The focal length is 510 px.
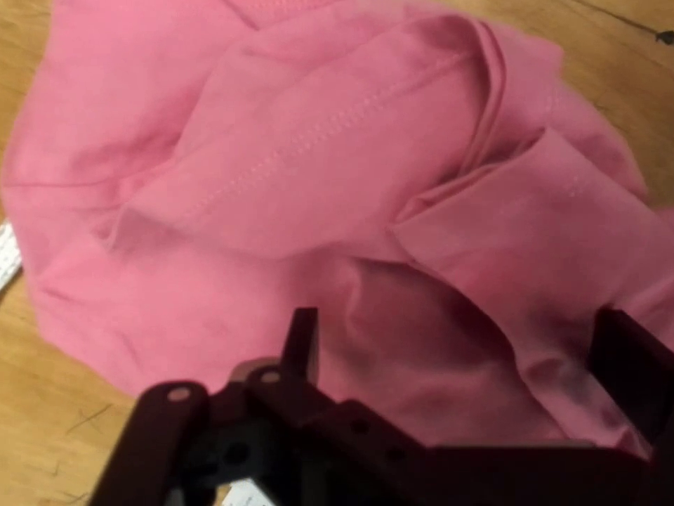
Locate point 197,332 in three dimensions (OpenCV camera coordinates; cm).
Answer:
(-4.8, 2.7, 18.0)

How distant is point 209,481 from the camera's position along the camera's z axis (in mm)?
113

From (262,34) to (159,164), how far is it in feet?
0.19

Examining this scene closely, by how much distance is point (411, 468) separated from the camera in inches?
3.15

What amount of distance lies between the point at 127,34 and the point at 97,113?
3.0 cm

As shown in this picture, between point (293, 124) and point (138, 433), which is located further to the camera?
point (293, 124)

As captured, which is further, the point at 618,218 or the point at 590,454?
the point at 618,218

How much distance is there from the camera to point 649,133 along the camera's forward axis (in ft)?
0.59

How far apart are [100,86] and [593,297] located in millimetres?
173

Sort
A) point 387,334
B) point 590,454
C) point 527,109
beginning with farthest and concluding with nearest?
point 387,334 > point 527,109 > point 590,454

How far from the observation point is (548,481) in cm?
8.5

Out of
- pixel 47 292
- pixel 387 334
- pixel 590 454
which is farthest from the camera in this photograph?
pixel 47 292

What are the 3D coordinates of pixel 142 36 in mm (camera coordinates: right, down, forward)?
(-67, -75, 182)

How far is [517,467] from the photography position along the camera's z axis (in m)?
0.09

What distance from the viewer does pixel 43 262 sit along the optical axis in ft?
0.62

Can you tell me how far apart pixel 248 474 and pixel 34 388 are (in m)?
0.15

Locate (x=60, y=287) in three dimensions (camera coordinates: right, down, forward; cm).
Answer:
(-9.8, 1.2, 18.8)

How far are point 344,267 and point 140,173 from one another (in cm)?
8.4

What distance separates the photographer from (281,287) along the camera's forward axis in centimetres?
16.4

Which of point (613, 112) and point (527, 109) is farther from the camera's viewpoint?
point (613, 112)

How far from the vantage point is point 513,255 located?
142mm

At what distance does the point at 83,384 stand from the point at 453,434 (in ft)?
0.51

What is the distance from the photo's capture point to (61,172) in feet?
0.60
